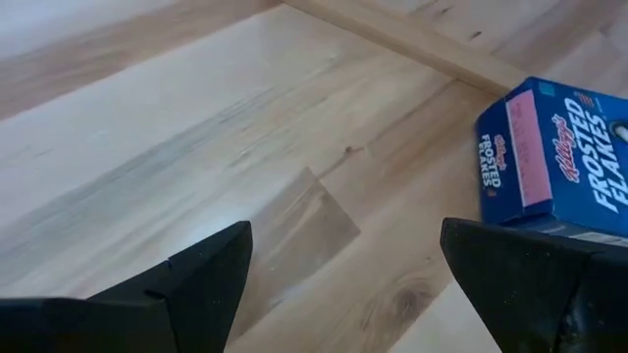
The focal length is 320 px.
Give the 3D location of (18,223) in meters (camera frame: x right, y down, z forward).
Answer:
(-0.116, 0.017, 0.122)

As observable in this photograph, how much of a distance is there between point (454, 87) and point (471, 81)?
0.013 m

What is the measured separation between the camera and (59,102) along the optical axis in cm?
14.5

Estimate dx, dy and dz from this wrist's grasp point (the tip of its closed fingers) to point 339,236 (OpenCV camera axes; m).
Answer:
(0.000, 0.007, 0.036)

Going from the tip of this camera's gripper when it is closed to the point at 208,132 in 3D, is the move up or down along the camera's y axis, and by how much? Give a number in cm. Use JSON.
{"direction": "up", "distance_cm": 4.2}

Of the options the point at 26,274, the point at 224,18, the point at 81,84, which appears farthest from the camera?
the point at 224,18

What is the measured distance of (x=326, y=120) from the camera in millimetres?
170

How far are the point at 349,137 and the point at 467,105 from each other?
0.083 m

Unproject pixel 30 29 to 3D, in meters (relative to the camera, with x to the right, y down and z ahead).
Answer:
(-0.141, -0.074, 0.155)

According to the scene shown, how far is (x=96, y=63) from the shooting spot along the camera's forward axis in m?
0.157

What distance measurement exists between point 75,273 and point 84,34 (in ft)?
0.395

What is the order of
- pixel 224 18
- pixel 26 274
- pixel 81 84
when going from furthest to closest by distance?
pixel 224 18, pixel 81 84, pixel 26 274

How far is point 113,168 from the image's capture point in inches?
5.43

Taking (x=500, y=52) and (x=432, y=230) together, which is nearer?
(x=432, y=230)

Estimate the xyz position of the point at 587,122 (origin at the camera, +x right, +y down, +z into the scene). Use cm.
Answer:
(12.6, -2.7, 14.6)

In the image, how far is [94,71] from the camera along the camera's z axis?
0.155 metres

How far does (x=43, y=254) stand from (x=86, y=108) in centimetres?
6.7

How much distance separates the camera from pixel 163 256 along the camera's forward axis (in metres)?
0.128

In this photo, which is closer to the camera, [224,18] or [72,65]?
[72,65]

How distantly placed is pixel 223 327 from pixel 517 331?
0.072m

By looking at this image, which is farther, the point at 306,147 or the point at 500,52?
the point at 500,52

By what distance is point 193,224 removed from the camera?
13.5cm

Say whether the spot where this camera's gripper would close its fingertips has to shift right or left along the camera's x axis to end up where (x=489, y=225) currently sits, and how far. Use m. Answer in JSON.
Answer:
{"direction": "right", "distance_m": 0.038}

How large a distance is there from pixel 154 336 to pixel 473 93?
20.9 cm

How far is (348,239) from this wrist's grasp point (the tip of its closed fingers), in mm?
38

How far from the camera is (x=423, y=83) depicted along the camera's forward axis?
194mm

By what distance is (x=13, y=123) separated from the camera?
137mm
